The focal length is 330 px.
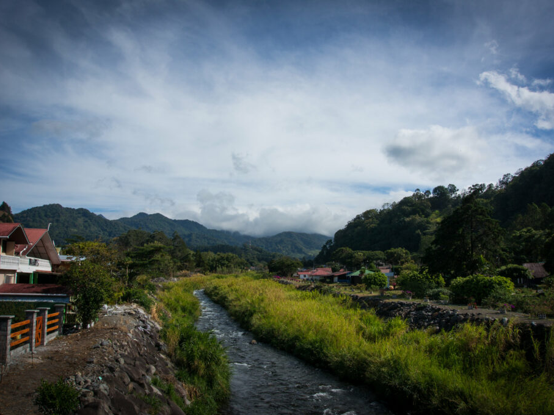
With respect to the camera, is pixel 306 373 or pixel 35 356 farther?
pixel 306 373

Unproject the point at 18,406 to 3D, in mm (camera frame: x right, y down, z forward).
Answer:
(-5350, 4126, 6941)

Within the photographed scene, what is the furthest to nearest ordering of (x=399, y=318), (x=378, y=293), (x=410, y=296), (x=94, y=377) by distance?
(x=378, y=293)
(x=410, y=296)
(x=399, y=318)
(x=94, y=377)

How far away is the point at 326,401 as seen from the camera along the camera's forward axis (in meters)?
12.7

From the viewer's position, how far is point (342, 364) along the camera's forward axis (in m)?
15.3

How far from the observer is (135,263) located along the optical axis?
2737 centimetres

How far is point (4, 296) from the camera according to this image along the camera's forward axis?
16.6m

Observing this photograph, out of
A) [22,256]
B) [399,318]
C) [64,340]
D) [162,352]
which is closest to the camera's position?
[64,340]

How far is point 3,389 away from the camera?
25.0 ft

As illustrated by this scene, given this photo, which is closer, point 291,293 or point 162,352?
point 162,352

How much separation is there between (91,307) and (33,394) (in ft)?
24.1

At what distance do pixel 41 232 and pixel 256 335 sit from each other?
55.5 ft

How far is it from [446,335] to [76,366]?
14333 mm

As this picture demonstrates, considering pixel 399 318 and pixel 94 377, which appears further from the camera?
pixel 399 318

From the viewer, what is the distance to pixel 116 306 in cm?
2060

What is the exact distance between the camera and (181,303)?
3143 centimetres

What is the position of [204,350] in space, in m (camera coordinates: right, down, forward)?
(-3.24, 6.42, 15.00)

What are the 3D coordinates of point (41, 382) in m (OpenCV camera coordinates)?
(-5.36, 4.01, 7.66)

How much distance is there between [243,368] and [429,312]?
1113 centimetres

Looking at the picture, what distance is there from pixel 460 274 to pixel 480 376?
29819 millimetres

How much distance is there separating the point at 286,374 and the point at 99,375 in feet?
30.3

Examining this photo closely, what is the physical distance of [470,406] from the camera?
1009cm

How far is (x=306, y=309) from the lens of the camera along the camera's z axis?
2425 cm
